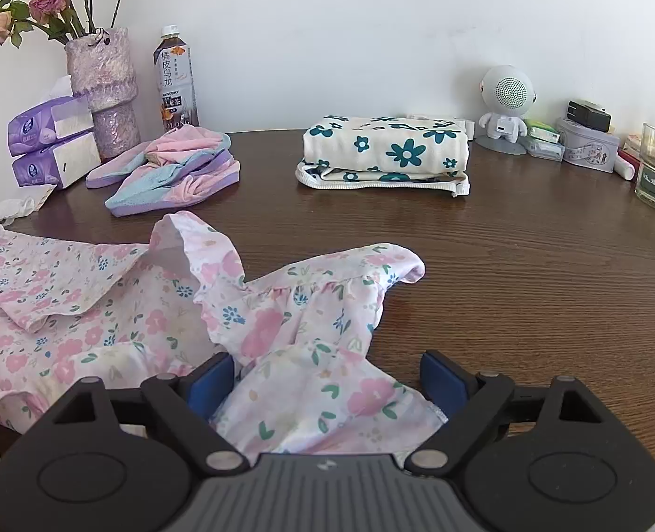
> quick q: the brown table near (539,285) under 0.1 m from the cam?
no
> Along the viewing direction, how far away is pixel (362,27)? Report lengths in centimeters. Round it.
45 cm
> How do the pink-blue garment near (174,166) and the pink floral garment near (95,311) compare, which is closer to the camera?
the pink floral garment
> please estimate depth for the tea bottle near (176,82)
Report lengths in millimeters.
477 mm
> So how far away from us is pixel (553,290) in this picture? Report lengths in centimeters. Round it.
20 cm
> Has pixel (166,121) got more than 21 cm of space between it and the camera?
yes
